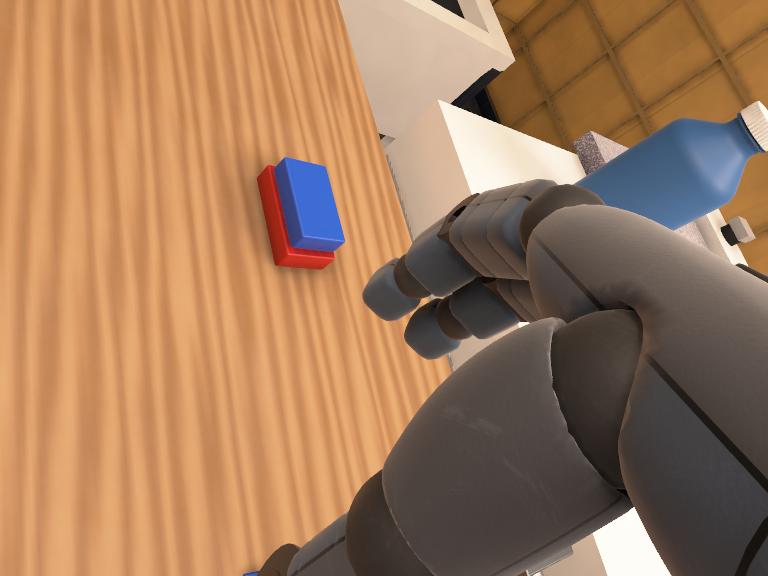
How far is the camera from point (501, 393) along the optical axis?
2.87 inches

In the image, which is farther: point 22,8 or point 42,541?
point 22,8

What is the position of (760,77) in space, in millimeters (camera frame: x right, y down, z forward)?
(1226, -686, 1868)

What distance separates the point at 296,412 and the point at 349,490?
0.06m

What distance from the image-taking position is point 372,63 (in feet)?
4.85

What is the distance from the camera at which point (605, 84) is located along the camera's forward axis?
2.26 metres

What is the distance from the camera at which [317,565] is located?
0.09 meters

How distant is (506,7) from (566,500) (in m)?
2.76

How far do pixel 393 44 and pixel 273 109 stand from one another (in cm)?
103.9

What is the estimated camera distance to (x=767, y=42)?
1.86 m

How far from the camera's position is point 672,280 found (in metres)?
0.07

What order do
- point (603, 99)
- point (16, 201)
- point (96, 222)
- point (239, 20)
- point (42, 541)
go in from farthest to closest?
point (603, 99)
point (239, 20)
point (96, 222)
point (16, 201)
point (42, 541)

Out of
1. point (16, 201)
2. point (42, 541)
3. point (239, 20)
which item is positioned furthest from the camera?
point (239, 20)

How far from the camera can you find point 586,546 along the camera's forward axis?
46.3 cm

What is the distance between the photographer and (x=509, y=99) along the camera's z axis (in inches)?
102.25

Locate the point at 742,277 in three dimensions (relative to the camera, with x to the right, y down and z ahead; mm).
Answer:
(44, -1, 70)

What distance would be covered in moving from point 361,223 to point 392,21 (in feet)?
3.36

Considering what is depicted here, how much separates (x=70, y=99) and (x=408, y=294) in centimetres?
32.7

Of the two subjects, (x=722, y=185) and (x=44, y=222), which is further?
(x=722, y=185)

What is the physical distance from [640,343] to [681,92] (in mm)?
2341

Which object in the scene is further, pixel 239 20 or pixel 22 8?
pixel 239 20

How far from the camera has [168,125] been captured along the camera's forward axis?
425 mm

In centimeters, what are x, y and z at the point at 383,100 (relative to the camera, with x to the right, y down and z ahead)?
(-0.1, -53.2, 162.7)
